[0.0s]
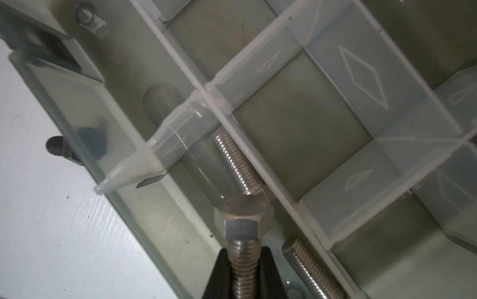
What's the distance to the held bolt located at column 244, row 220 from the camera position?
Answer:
~7.5 centimeters
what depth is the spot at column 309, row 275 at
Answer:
~11.3 centimeters
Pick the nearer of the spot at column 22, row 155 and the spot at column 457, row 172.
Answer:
the spot at column 457, row 172
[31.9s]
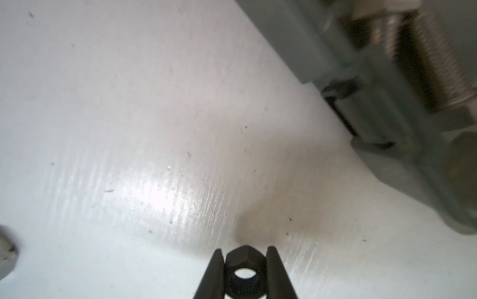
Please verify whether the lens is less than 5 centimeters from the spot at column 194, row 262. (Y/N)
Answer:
N
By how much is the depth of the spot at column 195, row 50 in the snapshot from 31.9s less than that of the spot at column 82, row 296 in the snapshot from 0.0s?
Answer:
5.6 centimeters
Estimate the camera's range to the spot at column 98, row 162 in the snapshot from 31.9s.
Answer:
~10.3 centimeters
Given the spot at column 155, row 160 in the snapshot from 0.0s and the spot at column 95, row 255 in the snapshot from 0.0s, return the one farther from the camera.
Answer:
the spot at column 95, row 255 in the snapshot from 0.0s
